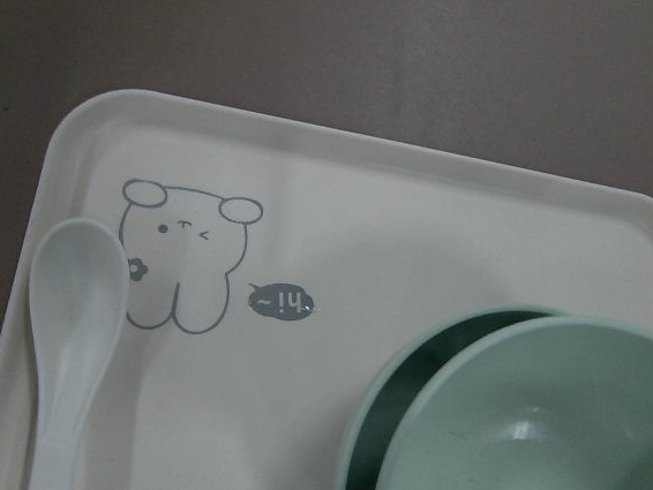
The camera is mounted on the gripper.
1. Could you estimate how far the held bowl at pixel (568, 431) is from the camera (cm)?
20.2
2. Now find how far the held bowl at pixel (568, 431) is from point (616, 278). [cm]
10.4
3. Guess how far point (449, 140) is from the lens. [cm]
27.1
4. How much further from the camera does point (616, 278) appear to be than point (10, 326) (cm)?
6.5
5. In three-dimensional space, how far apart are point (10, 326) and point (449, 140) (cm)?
21.1
